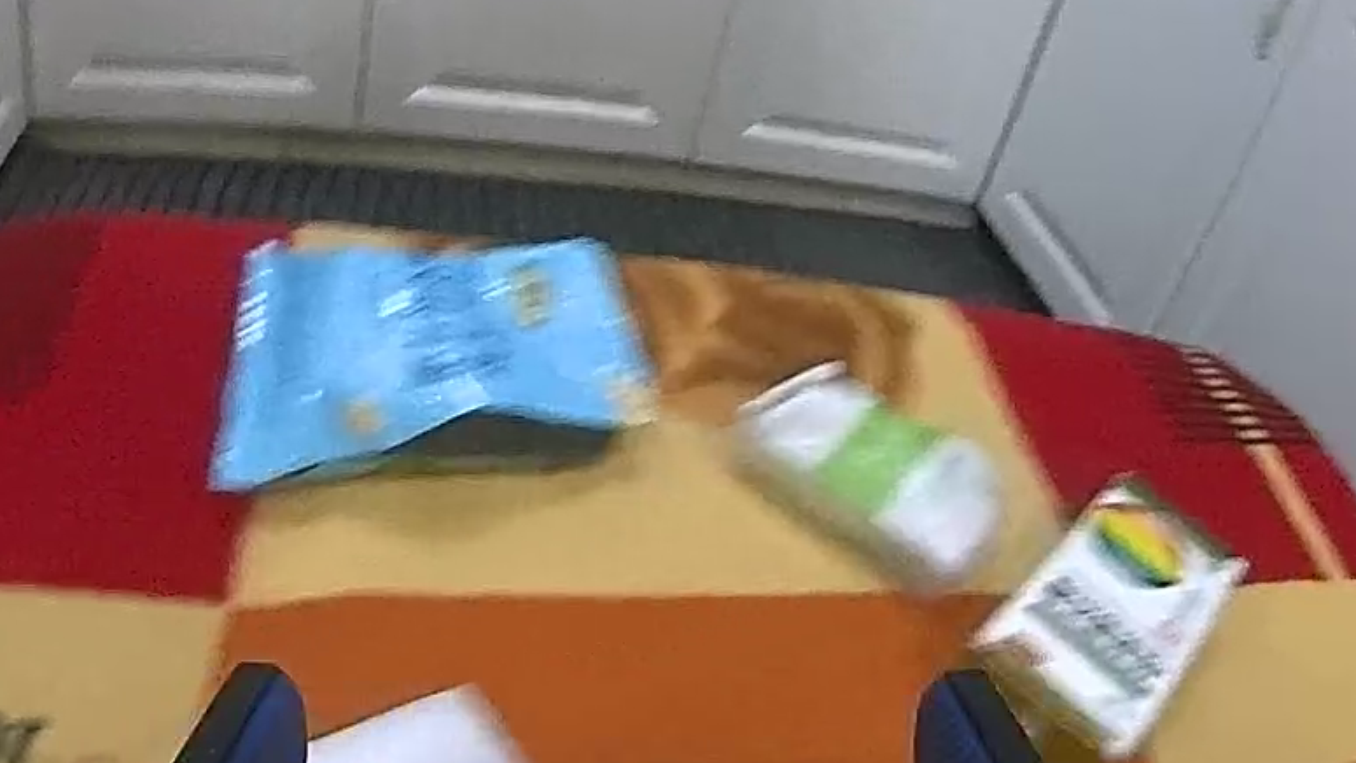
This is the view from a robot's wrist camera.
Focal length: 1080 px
Looking at the picture, what's the actual width of the light-blue packet at pixel (424,359) in m? Number only.
0.060

In the real world, how long is the light-blue packet at pixel (424,359) in m? Number only.
0.121

Report the depth value at the light-blue packet at pixel (424,359). Answer in m. Number only.
0.279

